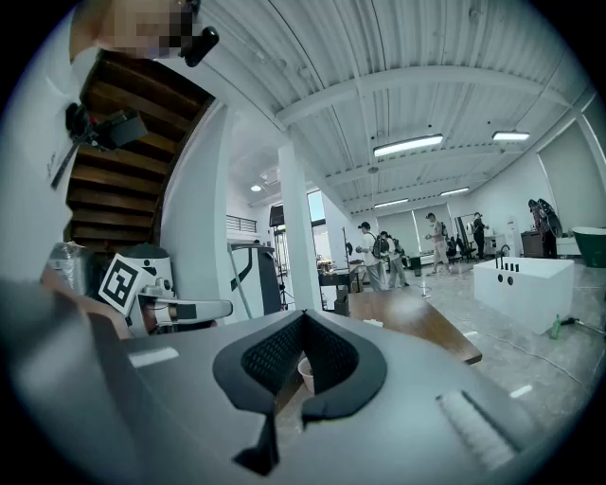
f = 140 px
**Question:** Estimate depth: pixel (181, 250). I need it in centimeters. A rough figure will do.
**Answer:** It's about 111 cm away.

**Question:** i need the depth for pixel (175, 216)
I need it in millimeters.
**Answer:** Its depth is about 1262 mm.

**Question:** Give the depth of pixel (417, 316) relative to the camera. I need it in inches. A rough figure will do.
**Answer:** The depth is 23 in.

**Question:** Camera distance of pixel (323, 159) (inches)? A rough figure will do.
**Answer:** It's roughly 98 in from the lens.

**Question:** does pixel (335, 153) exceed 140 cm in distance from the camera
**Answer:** yes

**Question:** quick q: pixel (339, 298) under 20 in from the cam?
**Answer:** no

